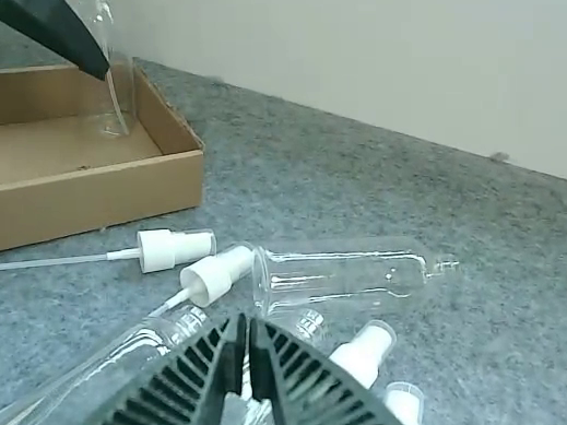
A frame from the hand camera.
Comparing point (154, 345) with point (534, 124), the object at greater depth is point (534, 124).
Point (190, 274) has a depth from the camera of 0.252 meters.
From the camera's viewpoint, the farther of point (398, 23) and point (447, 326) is point (398, 23).
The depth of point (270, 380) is 0.110 meters.
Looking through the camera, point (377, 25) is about 0.403 meters away.
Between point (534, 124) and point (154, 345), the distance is 0.335 meters.
